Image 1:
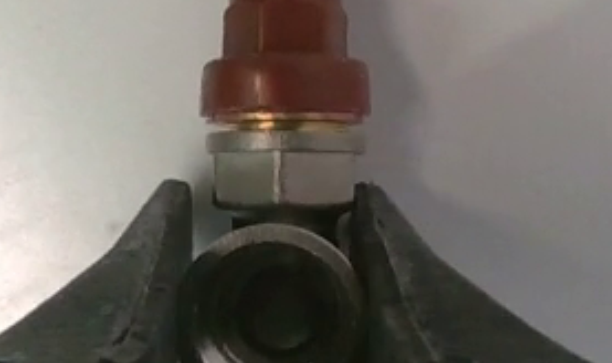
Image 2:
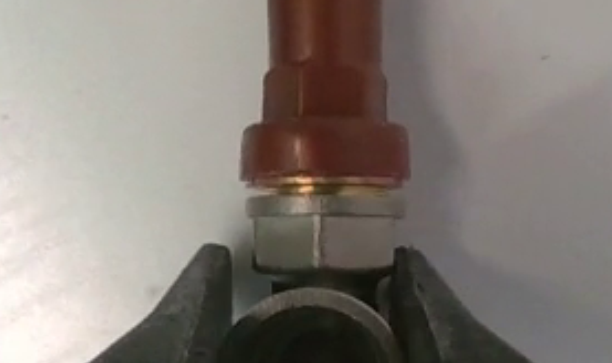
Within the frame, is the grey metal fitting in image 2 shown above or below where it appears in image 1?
Below
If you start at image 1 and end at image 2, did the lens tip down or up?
Up
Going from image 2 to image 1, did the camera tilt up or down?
Down
